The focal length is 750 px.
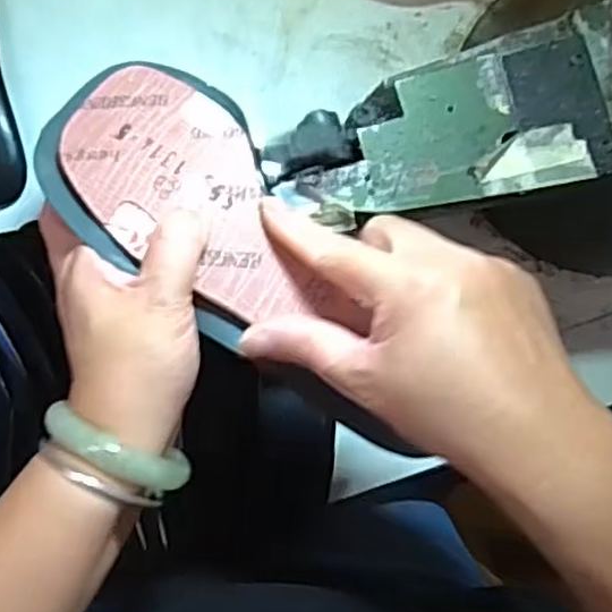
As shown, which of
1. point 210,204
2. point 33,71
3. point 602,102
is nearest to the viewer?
point 210,204

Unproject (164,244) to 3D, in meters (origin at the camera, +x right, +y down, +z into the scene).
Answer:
(-0.062, -0.027, 0.313)

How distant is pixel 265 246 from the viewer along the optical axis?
33.8 centimetres

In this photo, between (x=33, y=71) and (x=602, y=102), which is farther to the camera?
(x=33, y=71)

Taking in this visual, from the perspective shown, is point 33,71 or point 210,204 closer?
point 210,204

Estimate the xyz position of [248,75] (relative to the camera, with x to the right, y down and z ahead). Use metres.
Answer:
(-0.045, -0.169, 0.541)

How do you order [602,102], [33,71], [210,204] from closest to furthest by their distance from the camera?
[210,204] < [602,102] < [33,71]

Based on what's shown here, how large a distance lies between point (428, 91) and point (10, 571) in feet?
0.947

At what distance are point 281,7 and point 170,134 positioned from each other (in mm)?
245

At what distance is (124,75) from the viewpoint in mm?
363

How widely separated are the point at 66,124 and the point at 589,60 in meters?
0.258

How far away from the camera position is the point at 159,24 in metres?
0.530

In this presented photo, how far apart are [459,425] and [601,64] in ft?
0.694

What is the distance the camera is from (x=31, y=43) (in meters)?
0.499

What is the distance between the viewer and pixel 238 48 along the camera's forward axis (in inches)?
21.28

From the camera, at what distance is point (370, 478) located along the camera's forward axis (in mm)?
534

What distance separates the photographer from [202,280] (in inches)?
12.98

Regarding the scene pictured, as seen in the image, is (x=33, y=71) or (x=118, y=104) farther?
(x=33, y=71)

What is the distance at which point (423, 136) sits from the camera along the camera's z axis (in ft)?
1.216

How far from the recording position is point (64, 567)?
0.299 metres

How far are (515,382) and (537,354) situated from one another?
0.018 metres

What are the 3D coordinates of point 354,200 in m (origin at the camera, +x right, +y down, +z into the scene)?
(0.020, -0.051, 0.364)
